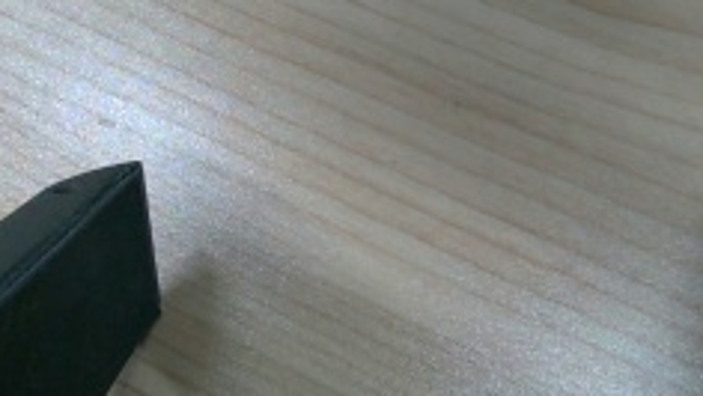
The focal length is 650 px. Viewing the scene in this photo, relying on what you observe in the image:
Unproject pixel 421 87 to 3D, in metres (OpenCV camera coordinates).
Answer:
(0.012, -0.019, 0.112)

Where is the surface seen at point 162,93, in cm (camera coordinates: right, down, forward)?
(-3.3, -1.8, 11.5)

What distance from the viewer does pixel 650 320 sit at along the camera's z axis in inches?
3.73

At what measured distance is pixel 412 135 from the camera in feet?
0.36

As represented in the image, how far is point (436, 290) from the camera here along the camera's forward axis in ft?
0.33

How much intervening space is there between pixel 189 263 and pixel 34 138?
1.43 inches

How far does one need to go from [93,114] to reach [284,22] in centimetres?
3.7

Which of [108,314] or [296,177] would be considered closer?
[108,314]

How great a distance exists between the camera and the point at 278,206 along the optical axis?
10.6 centimetres

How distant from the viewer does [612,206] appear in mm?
101

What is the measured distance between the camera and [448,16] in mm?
117

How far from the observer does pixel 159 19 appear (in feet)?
0.40

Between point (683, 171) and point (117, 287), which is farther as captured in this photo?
point (683, 171)

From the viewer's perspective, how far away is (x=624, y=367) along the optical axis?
93 mm

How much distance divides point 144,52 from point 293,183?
39mm

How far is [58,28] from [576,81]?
0.10 meters

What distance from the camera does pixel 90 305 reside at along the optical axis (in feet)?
0.24

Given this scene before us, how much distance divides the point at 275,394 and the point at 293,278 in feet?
0.06

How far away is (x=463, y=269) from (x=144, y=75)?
6.5cm

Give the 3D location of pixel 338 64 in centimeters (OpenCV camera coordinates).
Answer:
(-0.2, -2.4, 11.5)

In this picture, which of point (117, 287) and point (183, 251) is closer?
point (117, 287)
